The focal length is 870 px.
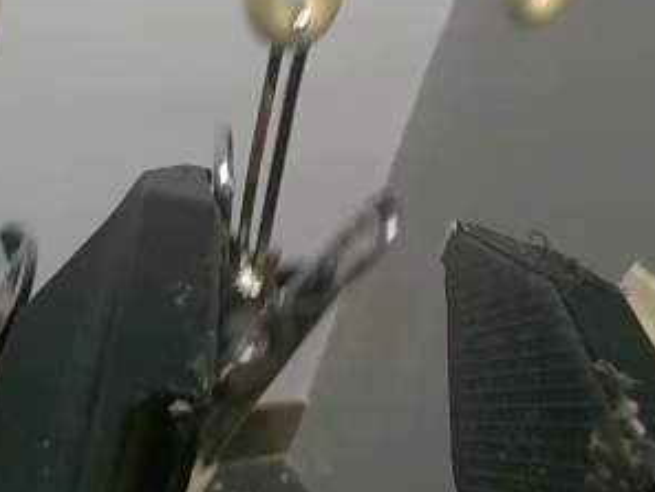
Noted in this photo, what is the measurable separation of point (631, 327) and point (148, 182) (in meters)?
0.048

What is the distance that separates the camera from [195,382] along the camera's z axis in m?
0.066

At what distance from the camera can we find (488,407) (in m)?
0.088

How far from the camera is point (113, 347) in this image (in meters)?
0.067

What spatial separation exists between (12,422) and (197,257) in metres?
0.022

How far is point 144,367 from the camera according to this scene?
0.065 metres

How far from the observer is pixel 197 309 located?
71 millimetres

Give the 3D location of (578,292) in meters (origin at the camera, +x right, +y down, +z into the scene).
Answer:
(0.023, 0.004, 0.082)

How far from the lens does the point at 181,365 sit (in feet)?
0.217

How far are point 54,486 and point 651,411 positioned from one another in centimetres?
4.5

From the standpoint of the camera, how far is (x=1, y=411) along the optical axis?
0.063m

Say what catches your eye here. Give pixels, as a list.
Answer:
- clip [314, 287]

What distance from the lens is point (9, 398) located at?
6.4cm

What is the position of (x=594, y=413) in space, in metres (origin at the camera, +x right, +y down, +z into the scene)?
(0.021, 0.013, 0.072)
